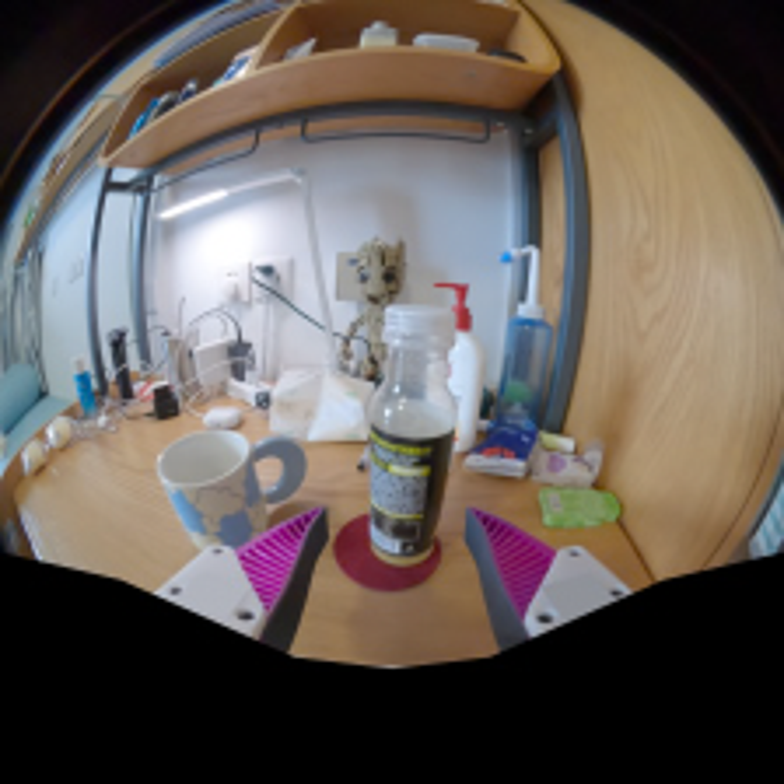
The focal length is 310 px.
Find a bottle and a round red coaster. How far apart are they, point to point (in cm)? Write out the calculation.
Bottle: pixel (411, 414), depth ≈ 16.7 cm
Round red coaster: pixel (355, 558), depth ≈ 21.8 cm
Gap in the image plane ≈ 12.8 cm
Depth gap = 21.8 − 16.7 = 5.1 cm
Straight-line distance = √(gap in the image plane² + depth gap²) = √(12.8² + 5.1²) = 13.8 cm
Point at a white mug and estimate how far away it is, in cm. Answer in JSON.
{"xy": [225, 509], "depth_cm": 18.2}
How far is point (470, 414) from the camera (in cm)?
34.7
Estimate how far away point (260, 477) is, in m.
0.310
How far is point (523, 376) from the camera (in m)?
0.394
